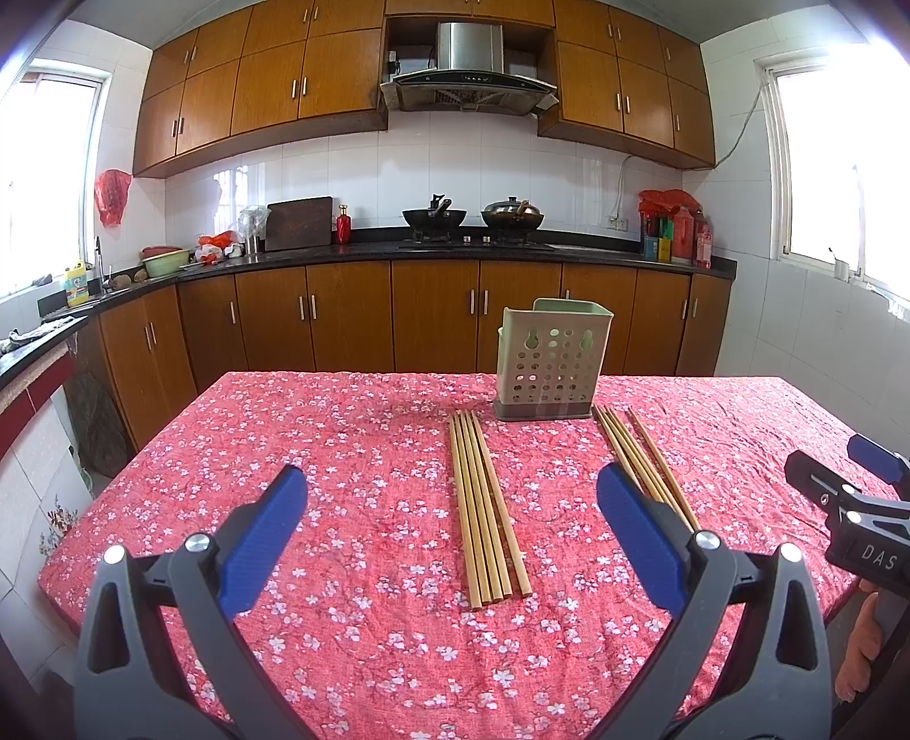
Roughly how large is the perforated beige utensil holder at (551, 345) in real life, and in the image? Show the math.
Actual size ~ 15.8 cm
Edge pixels: (549, 419), (557, 299)
Size in pixels = sqrt((557 - 549)**2 + (419 - 299)**2) = 120 px
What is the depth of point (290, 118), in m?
1.27
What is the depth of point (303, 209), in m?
1.74
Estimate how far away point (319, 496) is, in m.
0.30
